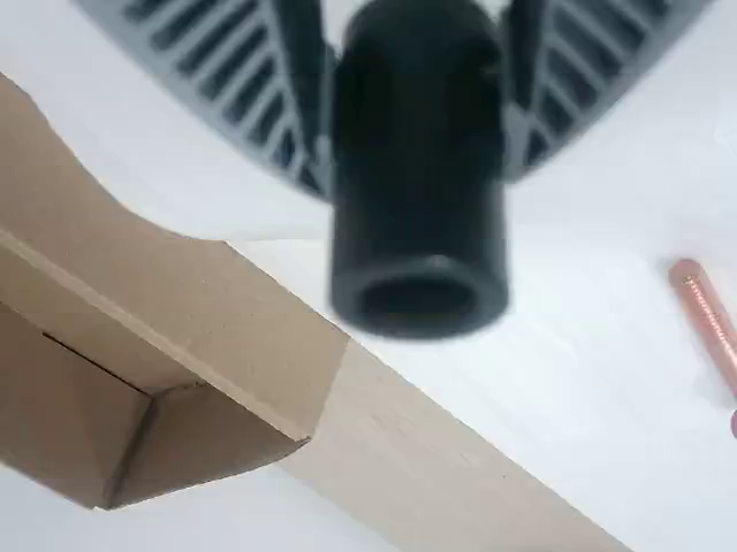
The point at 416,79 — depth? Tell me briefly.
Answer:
The point at 416,79 lies at roughly 11.1 cm from the camera.
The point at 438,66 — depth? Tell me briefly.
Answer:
The point at 438,66 lies at roughly 11.2 cm from the camera.
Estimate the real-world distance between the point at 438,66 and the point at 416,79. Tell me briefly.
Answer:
The estimated distance from the point at 416,79 to the point at 438,66 is 0.6 cm.
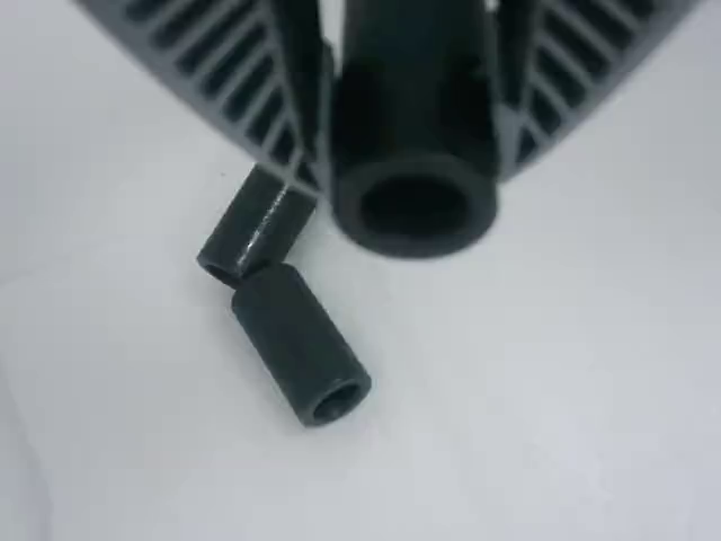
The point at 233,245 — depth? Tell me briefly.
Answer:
The point at 233,245 lies at roughly 19.9 cm from the camera.
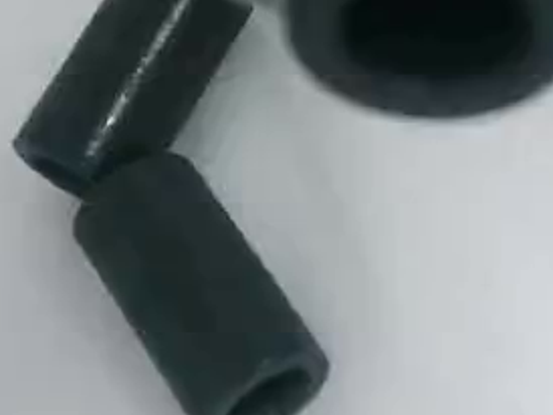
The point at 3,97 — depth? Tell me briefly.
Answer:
The point at 3,97 lies at roughly 23.0 cm from the camera.
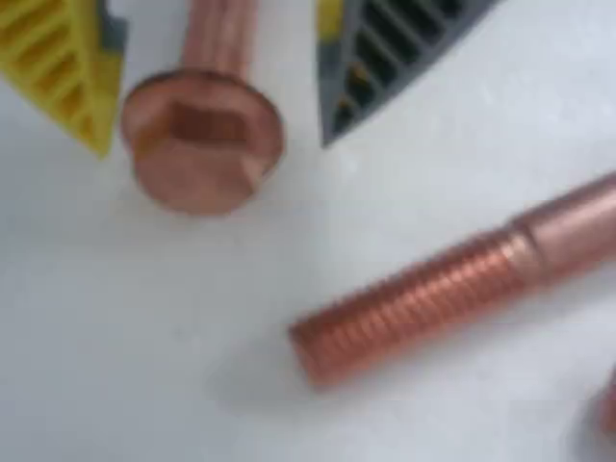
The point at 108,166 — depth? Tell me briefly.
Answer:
The point at 108,166 lies at roughly 14.6 cm from the camera.
